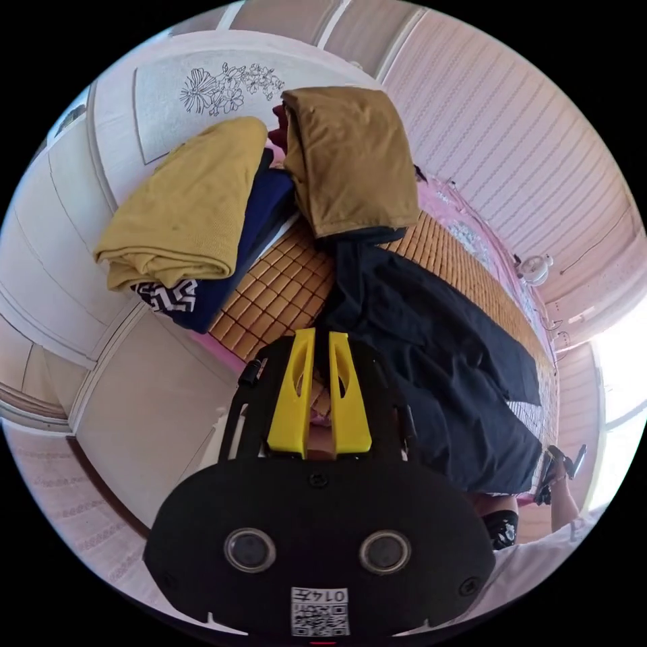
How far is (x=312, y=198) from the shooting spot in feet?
0.897

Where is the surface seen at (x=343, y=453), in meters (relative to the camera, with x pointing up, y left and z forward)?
(-0.044, -0.006, 0.059)

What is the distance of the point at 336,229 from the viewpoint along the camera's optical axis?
0.313 meters

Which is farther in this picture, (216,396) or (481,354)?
(216,396)

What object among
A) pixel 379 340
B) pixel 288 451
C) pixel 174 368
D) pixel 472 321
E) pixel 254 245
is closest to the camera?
pixel 288 451

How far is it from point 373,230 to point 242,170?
0.871 feet

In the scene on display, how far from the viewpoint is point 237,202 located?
0.611 ft

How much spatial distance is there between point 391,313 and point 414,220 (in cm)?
21.0

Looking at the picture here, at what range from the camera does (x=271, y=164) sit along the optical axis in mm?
285

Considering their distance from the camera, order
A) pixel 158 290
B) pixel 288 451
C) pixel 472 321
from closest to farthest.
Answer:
pixel 288 451
pixel 158 290
pixel 472 321

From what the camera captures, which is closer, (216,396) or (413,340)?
(413,340)

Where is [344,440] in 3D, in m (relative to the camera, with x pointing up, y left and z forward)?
(-0.040, -0.007, 0.061)

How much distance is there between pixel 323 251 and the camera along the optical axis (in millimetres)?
371

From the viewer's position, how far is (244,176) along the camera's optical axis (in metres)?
0.188

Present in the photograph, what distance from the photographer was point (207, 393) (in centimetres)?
64.9

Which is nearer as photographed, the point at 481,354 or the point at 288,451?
the point at 288,451

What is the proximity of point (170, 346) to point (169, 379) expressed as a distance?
0.142m

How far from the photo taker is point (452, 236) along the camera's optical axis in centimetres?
66.5

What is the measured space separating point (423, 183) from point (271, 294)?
1.281 metres

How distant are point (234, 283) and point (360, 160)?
0.302 meters

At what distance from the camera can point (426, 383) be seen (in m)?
0.317

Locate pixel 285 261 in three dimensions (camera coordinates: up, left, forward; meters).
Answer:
(0.131, 0.077, 0.347)

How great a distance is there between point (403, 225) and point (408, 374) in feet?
0.949
